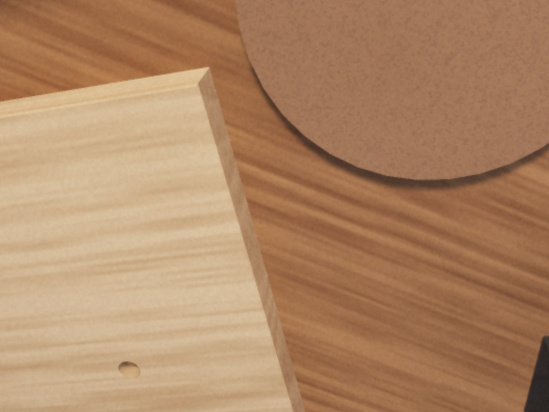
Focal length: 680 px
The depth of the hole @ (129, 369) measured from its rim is 0.2 inches.
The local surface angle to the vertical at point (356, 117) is 90 degrees.
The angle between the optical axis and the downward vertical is 31 degrees.
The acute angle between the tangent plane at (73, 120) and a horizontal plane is 0 degrees.
